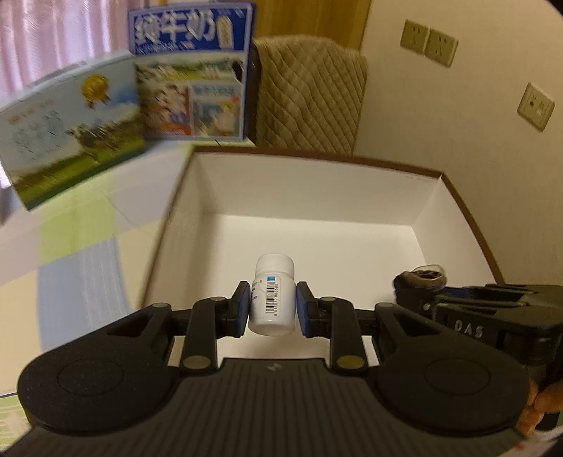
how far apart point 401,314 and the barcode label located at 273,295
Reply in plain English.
The distance is about 6.7 cm.
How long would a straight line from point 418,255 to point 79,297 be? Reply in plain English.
About 48.4 cm apart.
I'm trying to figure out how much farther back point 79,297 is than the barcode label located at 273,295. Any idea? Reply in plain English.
It's 12.4 cm farther away.
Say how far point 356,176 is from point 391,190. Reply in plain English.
Best guess: 6.2 cm.
